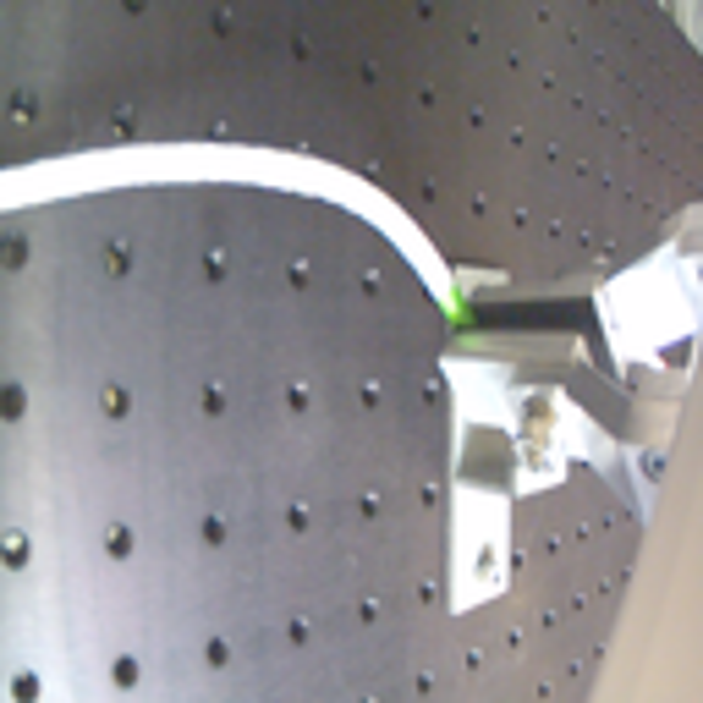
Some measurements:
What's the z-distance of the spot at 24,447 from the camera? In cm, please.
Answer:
11 centimetres.
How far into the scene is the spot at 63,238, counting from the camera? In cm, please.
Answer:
12 centimetres.
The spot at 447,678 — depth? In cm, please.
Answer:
19 centimetres.
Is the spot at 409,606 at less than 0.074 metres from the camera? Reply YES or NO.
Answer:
NO.
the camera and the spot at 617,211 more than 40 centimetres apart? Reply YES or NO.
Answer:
NO.
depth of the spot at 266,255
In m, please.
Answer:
0.15 metres.
